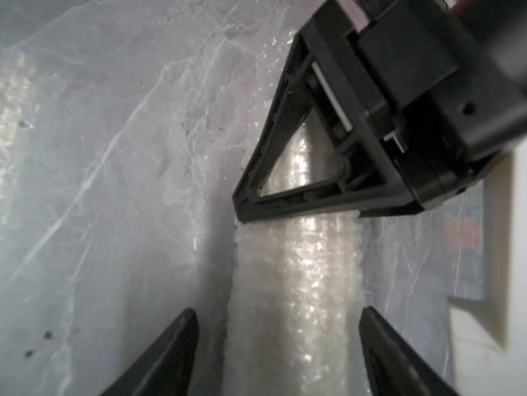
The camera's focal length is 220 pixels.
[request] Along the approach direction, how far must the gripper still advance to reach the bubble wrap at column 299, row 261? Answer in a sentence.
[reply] In the pointing direction, the distance still to close between the jaws and the bubble wrap at column 299, row 261 is 14 mm.
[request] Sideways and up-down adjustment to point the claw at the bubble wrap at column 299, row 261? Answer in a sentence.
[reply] Depth aside, aligning with the bubble wrap at column 299, row 261 needs a move of 12 mm to the right and 18 mm up.
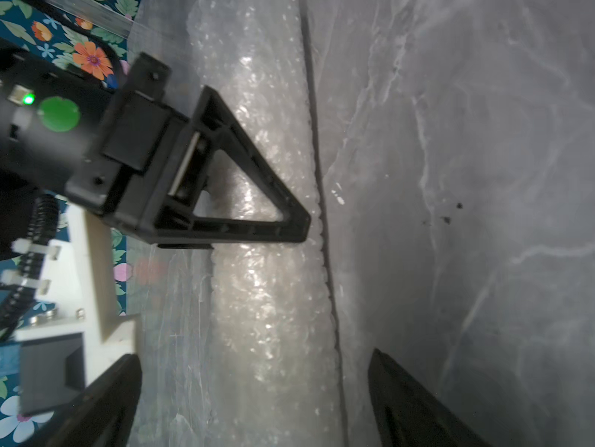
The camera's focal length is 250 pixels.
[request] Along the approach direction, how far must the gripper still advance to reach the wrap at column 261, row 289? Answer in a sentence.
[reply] In the pointing direction, the distance still to close between the jaws and the wrap at column 261, row 289 is 47 mm.
